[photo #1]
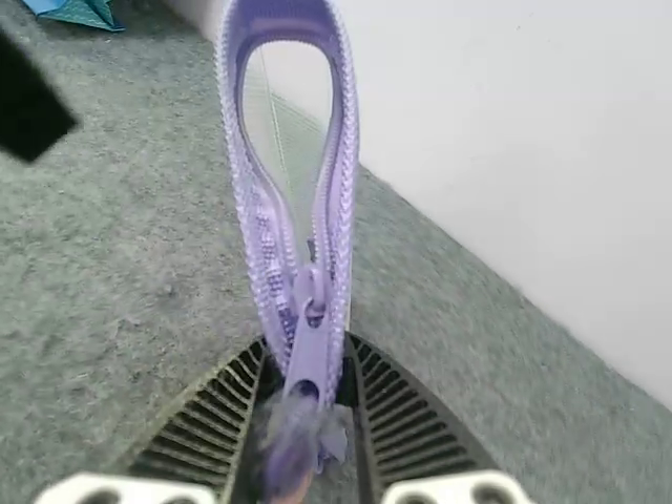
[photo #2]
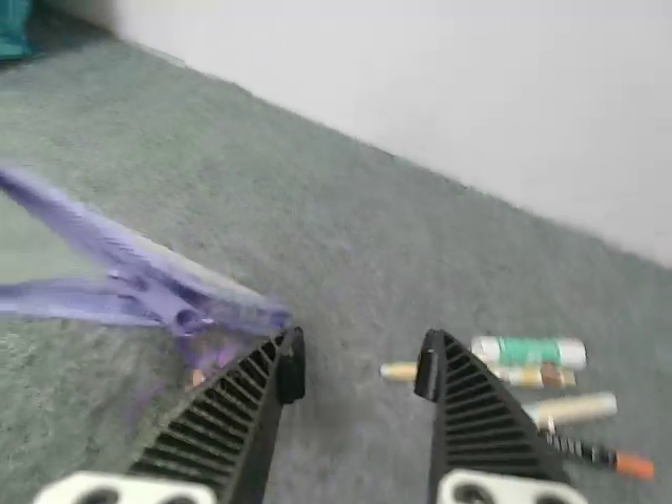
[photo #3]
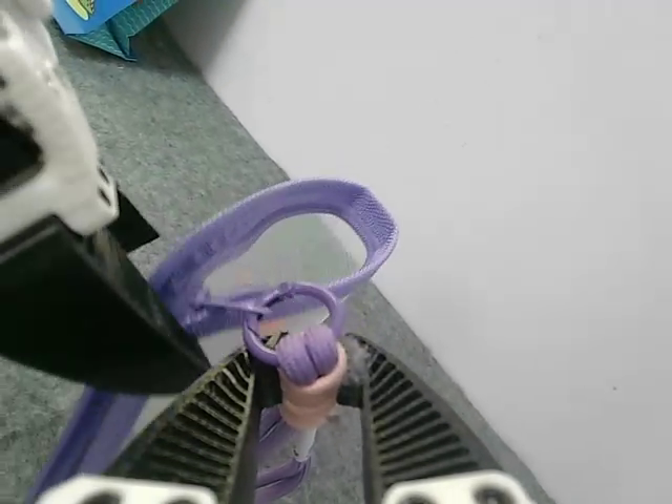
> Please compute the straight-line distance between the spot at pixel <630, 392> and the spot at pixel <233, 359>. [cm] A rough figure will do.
45cm
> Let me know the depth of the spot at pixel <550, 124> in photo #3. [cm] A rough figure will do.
43cm
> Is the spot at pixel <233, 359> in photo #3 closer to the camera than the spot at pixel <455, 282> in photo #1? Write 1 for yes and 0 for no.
1
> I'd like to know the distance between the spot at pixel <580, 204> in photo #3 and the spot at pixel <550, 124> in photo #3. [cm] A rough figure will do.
8cm
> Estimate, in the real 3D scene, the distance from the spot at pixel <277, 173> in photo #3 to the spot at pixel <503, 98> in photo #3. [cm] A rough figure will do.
26cm
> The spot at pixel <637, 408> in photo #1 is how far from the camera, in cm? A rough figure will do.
40cm
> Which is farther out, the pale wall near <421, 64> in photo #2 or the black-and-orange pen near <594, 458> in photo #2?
the pale wall
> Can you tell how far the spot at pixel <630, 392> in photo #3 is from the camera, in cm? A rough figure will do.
45cm
